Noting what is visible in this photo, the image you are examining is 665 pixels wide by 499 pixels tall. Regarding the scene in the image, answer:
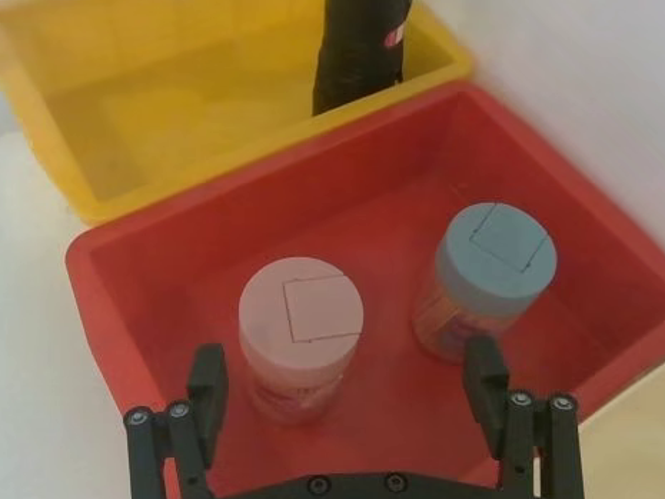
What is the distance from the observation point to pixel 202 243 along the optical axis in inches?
11.18

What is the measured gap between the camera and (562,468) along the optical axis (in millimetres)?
133

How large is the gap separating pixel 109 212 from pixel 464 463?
8.15 inches

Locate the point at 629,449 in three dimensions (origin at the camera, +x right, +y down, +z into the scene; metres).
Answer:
(0.149, 0.100, 0.281)

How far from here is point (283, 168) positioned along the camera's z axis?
10.94 inches

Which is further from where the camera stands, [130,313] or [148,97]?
[148,97]

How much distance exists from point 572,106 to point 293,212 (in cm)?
15.9

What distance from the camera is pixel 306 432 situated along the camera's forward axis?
0.275 meters

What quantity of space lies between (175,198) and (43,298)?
0.105 metres

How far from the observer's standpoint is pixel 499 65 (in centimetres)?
33.0

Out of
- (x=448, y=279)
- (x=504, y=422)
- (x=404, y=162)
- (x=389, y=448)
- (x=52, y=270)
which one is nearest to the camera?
(x=504, y=422)

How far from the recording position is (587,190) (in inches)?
11.33

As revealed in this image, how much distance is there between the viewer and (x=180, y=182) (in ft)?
0.868

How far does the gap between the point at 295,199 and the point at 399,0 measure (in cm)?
11.4

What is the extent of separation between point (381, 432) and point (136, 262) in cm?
14.5

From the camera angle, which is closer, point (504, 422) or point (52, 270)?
point (504, 422)

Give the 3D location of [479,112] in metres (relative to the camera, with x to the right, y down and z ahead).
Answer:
(0.082, -0.077, 0.316)

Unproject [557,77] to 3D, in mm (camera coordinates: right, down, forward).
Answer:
(119, -92, 300)

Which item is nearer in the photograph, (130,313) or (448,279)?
(448,279)

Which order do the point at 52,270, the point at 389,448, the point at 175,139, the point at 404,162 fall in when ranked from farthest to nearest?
1. the point at 175,139
2. the point at 404,162
3. the point at 52,270
4. the point at 389,448

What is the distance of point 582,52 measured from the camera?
281mm

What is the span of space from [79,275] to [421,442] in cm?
17.9

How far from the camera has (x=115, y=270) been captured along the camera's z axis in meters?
0.259
